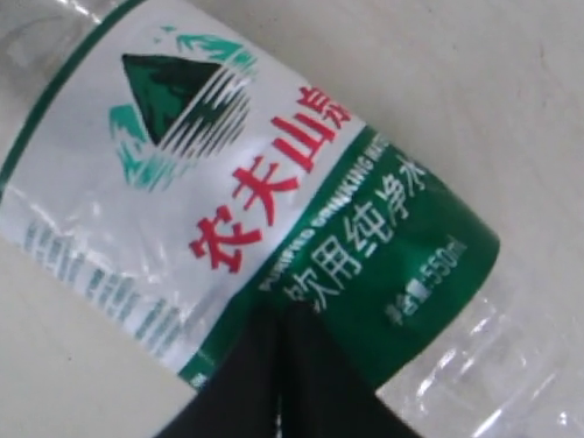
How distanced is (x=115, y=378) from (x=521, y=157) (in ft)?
0.407

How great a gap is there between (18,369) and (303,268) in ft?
0.374

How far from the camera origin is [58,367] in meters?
0.172

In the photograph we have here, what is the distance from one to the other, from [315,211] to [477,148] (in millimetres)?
45

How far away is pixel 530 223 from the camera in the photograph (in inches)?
5.15

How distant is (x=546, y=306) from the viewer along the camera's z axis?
0.448ft

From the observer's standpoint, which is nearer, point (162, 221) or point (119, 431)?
point (162, 221)

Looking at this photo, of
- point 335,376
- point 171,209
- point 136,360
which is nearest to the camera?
point 335,376

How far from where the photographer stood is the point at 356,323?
10.8 centimetres

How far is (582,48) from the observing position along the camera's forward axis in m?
0.116

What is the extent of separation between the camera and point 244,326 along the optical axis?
4.16 inches

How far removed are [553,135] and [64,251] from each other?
4.15 inches

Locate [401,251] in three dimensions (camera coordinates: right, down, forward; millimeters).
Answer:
(20, 6, 108)

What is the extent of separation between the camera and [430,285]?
0.107 m

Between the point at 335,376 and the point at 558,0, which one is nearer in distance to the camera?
the point at 335,376

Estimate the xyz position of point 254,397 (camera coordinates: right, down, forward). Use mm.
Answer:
(-5, 25, 82)

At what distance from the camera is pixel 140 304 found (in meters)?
0.116

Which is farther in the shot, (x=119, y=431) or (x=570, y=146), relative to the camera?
(x=119, y=431)

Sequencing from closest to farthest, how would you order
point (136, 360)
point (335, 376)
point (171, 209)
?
point (335, 376) < point (171, 209) < point (136, 360)

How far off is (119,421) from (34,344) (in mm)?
34

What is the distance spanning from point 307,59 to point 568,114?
58 mm

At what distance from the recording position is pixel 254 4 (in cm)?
13.1

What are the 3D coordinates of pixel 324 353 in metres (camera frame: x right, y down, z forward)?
(0.005, 0.022, 0.095)
